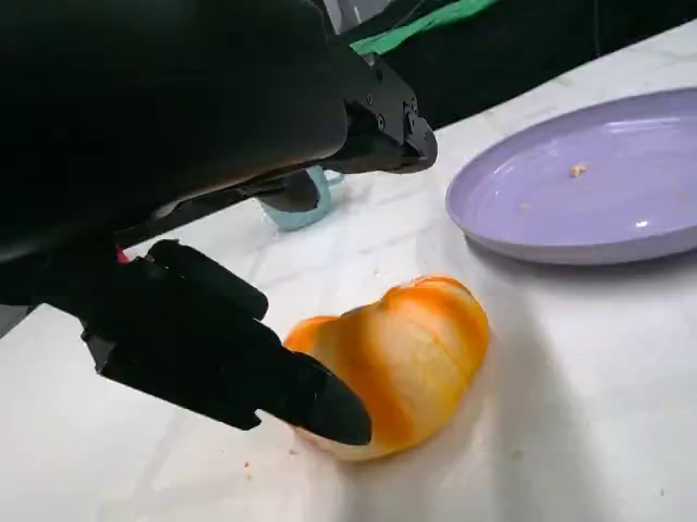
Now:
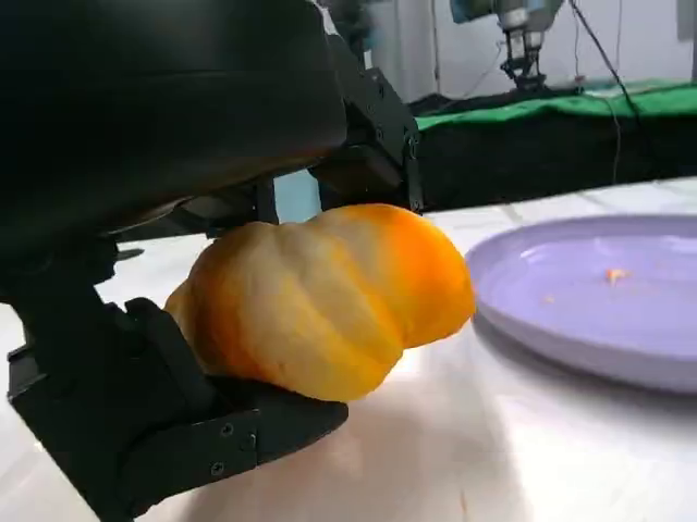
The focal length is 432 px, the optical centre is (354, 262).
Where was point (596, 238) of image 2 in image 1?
[554, 139]
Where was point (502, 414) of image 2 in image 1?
[487, 312]
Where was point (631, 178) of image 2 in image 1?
[613, 37]
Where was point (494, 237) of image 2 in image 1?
[470, 163]
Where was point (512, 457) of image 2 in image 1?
[494, 340]
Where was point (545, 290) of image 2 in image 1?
[517, 201]
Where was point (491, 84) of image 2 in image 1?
out of view
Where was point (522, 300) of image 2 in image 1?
[498, 215]
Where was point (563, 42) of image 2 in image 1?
out of view
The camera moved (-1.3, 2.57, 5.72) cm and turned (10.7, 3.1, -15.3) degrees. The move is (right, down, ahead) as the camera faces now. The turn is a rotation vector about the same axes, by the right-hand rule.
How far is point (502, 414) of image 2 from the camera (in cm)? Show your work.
Match in image 1: (487, 312)
Lens distortion: small
With the camera's turn undone = (487, 312) rotated by (-10.7, -3.1, 15.3) degrees = (438, 426)
Disparity in x = 438 − 502 = -64 px
Pixels from centre = 438 − 354 = 84 px
Depth = (focal length × move right − pixels from centre × move ahead) ÷ disparity = (432 × (-1.3) − 84 × 5.72) ÷ (-64) = (-561.6 − 480.48) ÷ (-64) = -1042.08 ÷ (-64) = 16.3 cm
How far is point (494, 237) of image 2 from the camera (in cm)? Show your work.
Match in image 1: (470, 163)
Lens distortion: small
With the camera's turn undone = (470, 163) rotated by (-10.7, -3.1, 15.3) degrees = (454, 275)
Disparity in x = 454 − 494 = -40 px
Pixels from centre = 454 − 354 = 100 px
Depth = (focal length × move right − pixels from centre × move ahead) ÷ disparity = (432 × (-1.3) − 100 × 5.72) ÷ (-40) = (-561.6 − 572) ÷ (-40) = -1133.6 ÷ (-40) = 28.3 cm
